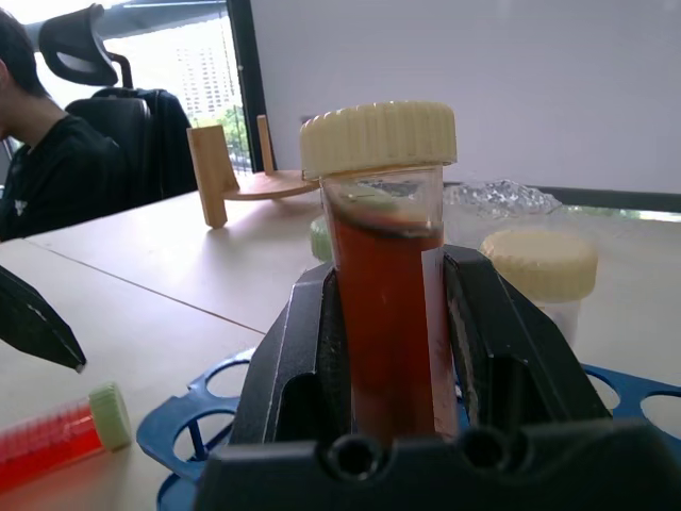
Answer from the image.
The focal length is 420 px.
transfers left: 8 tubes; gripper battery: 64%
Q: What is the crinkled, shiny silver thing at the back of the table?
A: It looks like a piece of crumpled foil.
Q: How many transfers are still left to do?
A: 8 tubes
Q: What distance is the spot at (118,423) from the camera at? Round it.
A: About 21 cm.
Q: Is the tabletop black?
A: No, it's a pale colour.
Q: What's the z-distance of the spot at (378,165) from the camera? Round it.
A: About 8 cm.
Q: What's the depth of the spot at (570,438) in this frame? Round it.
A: About 6 cm.
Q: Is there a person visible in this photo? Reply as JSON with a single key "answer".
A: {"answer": "yes"}
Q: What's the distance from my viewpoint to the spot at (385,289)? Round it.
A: About 8 cm.
